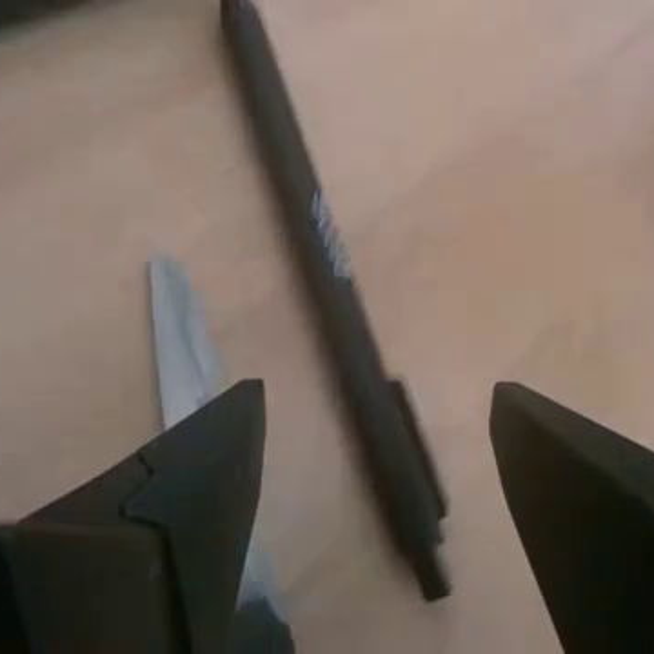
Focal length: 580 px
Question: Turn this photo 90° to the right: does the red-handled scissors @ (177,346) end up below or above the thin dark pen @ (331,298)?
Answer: Above.

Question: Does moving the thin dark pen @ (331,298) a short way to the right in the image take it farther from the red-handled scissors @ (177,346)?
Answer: Yes.

